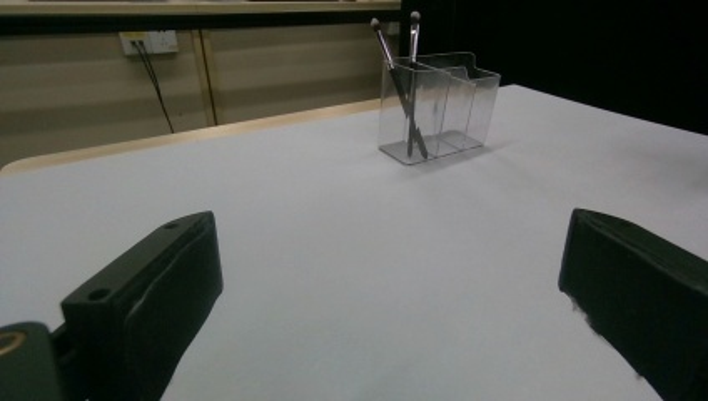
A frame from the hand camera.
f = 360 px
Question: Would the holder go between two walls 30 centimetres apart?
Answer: yes

